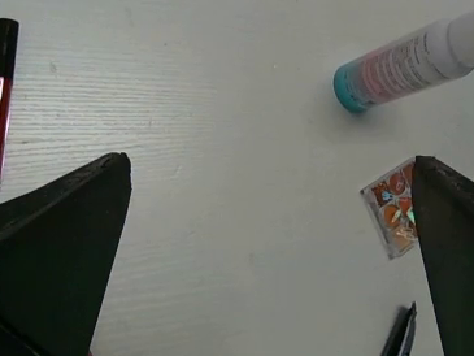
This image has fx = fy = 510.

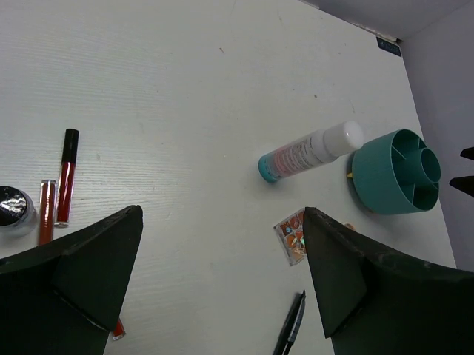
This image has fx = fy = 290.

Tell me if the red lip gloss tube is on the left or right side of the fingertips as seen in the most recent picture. left
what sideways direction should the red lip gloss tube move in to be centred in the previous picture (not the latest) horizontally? right
